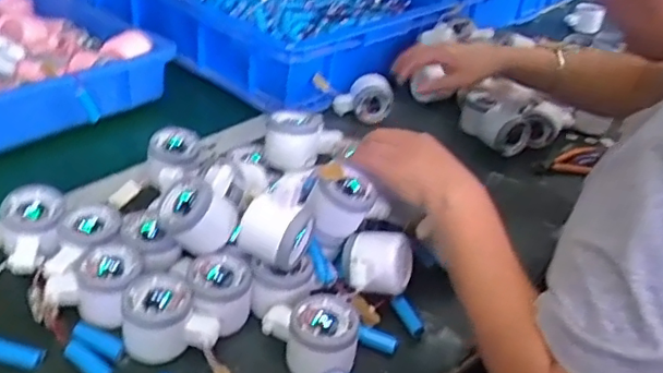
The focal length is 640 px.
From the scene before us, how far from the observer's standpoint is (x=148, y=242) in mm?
588

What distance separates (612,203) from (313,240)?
0.858 feet

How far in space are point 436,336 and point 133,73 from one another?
518mm

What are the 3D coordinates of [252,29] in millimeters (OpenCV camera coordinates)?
(-110, -217, 883)

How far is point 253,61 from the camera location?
87.5 cm

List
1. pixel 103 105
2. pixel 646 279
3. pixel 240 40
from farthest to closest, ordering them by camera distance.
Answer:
pixel 240 40
pixel 103 105
pixel 646 279

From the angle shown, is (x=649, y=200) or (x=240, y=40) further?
(x=240, y=40)

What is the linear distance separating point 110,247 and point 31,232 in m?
0.08

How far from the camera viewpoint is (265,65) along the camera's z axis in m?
0.87

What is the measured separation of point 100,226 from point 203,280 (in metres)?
0.13

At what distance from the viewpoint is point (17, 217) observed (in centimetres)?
60.8

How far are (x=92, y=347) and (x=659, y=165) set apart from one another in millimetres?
461

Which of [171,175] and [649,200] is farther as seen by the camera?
[171,175]

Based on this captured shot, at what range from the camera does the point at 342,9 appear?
102.9 centimetres

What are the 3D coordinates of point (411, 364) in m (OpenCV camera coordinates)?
(0.071, 0.159, 0.581)

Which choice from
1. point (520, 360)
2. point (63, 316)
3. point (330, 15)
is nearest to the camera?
point (520, 360)

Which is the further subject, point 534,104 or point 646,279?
point 534,104

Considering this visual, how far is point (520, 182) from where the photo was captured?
2.814ft

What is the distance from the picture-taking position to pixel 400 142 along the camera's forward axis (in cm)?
62.5

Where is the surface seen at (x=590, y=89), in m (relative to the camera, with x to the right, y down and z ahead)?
(0.348, -0.130, 0.872)

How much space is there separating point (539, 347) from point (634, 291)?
0.276 feet

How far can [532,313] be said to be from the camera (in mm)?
512

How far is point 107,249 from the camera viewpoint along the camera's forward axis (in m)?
0.58
